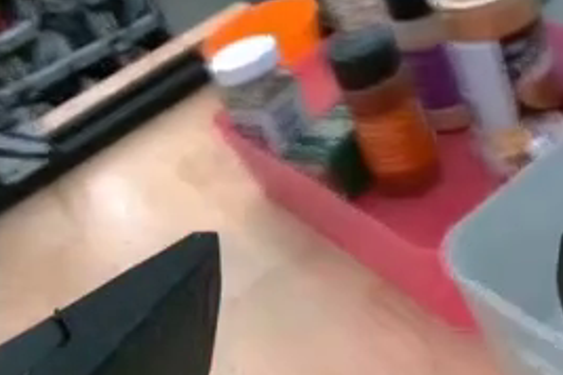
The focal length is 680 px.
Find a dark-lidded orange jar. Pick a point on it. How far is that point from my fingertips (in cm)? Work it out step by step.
Where the fingertips would meet: at (387, 256), depth ≈ 10.9 cm
Dark-lidded orange jar: at (395, 137), depth ≈ 41.8 cm
Ahead = object depth - fingertip depth = 41.8 - 10.9 = 30.9 cm
Right of the fingertips ≈ 3.5 cm
Down from the fingertips ≈ -2.0 cm
Total distance = √(ahead² + right² + down²) = √(30.9² + 3.5² + (-2.0)²) = 31.2 cm
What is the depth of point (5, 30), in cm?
214.6
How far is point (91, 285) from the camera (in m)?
0.49
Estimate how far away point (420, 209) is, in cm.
43.0
